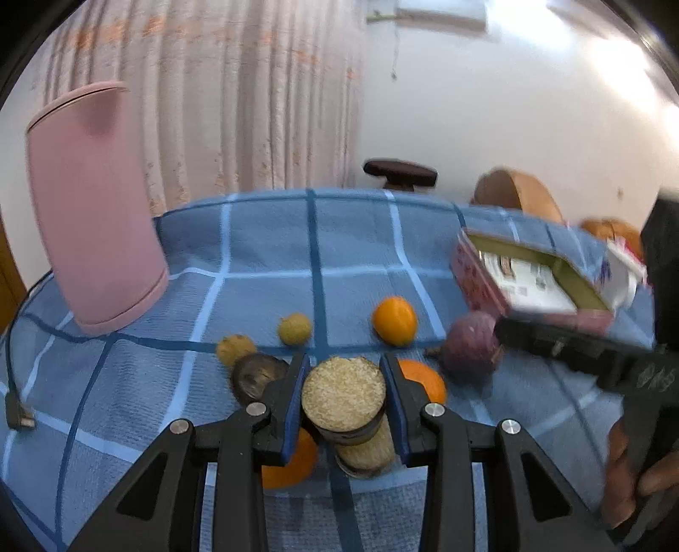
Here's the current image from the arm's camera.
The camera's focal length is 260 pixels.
<question>am i right that the point at 220,299 is further from camera than the point at 294,280
Answer in JSON.</question>
<answer>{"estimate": false}</answer>
<question>what's the gap in depth from the point at 172,134 to the point at 472,179
In millimetres, please. Answer in JSON.</question>
<answer>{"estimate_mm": 1454}</answer>
<question>is the point at 217,160 more distant from the lens than the point at 200,458
Answer in JSON.</question>
<answer>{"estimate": true}</answer>
